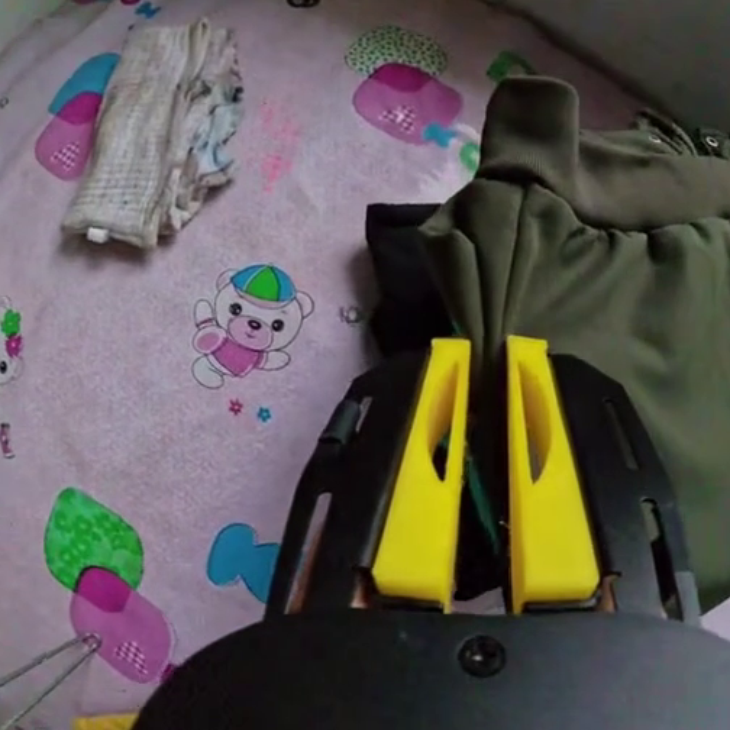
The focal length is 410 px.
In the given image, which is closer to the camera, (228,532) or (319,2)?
(228,532)

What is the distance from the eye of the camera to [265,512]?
397mm

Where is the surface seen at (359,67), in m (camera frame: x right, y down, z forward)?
(-0.029, -0.398, 0.467)

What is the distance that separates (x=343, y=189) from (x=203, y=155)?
0.17 meters

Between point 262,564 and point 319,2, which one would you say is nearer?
point 262,564

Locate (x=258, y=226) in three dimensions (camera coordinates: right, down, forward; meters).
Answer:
(-0.123, -0.149, 0.436)

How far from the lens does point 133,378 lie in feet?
1.35

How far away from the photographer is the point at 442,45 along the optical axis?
0.48m

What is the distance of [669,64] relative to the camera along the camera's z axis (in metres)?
0.40

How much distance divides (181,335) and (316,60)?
15.60 inches

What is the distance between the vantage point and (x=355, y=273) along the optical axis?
0.43 m

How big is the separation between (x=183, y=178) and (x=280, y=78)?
7.71 inches

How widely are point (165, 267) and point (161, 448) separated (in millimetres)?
190

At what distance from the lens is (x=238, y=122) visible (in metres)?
0.45

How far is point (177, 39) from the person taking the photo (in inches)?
16.34

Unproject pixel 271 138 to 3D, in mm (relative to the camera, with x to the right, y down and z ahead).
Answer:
(-126, -268, 450)

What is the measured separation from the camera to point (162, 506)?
1.294ft

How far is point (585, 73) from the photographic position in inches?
19.06

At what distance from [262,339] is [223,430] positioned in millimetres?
100

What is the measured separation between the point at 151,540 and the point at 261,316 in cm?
26.5
